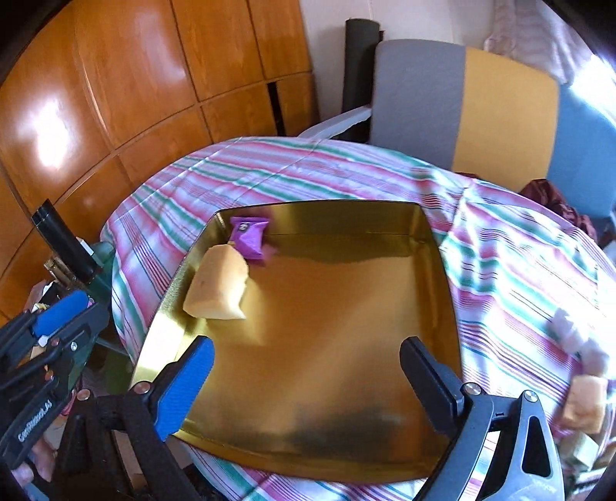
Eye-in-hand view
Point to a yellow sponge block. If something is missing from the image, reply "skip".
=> <218, 287>
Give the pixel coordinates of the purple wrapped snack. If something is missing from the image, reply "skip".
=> <250, 237>
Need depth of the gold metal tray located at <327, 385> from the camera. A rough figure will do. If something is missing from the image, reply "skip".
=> about 8 inches
